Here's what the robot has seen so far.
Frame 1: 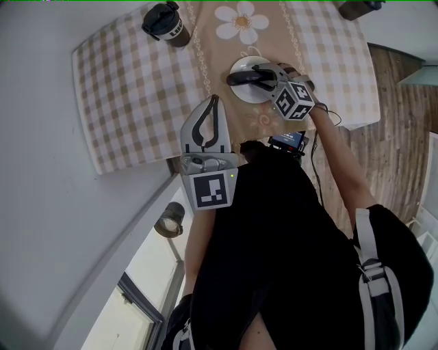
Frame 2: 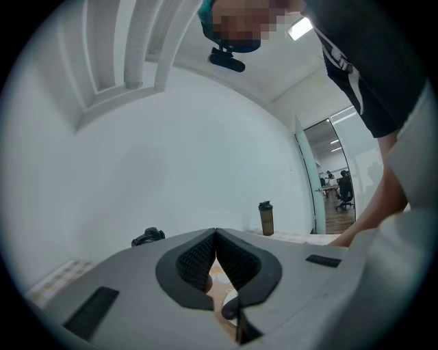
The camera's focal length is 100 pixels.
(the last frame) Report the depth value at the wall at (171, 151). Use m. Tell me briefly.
0.575 meters or so.
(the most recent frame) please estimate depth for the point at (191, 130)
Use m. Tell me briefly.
That's 0.680 meters.
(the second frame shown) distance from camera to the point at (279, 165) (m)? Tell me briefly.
Depth: 1.261 meters.
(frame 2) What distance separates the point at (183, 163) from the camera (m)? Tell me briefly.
Its depth is about 0.598 meters.
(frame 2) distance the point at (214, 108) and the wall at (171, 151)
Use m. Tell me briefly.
Around 0.604 meters, point to point.
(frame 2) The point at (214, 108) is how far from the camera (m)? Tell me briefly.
About 0.866 meters from the camera.
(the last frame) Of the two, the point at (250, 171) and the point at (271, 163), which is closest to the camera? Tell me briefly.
The point at (250, 171) is closer.
